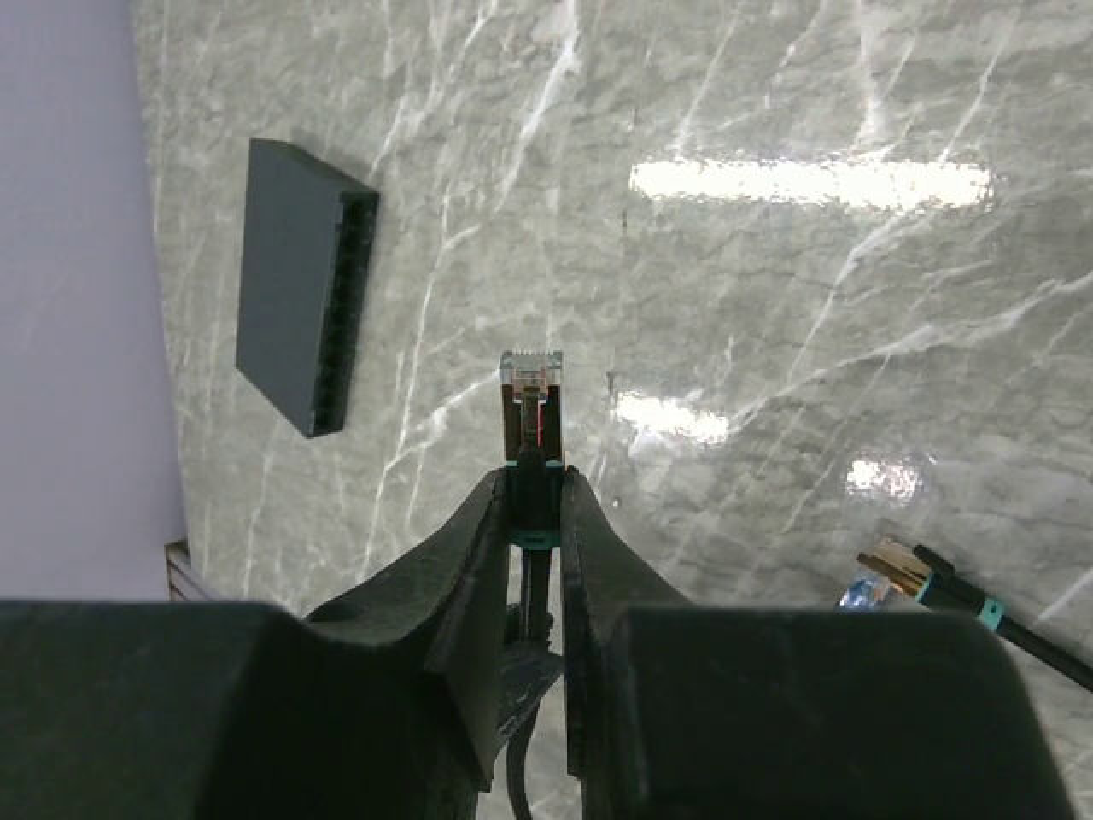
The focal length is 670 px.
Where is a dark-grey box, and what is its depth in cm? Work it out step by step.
Position in the image: (309, 226)
Edges: (293, 423), (315, 157)
Size in pixels = sqrt((315 - 293)^2 + (423 - 157)^2) = 267 px
True size: about 16.3 cm
Depth = focal length * true size / size in pixels = 670 * 16.3 / 267 = 40.9 cm
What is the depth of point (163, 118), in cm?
53.4
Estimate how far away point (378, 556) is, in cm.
44.1
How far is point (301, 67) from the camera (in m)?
0.40
